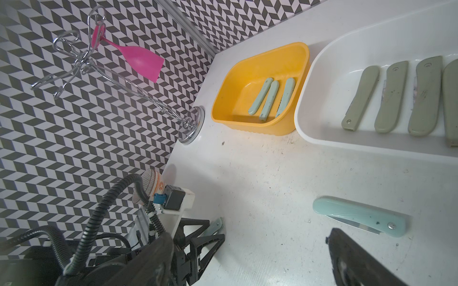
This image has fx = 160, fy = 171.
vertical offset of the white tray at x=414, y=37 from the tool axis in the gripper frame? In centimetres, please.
11.7 cm up.
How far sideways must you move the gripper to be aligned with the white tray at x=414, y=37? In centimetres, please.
23.3 cm right.
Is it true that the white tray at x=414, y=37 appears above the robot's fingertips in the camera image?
Yes.
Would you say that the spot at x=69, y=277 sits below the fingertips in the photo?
Yes.
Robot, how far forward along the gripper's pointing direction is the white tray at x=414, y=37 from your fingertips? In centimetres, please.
Approx. 19.6 cm.
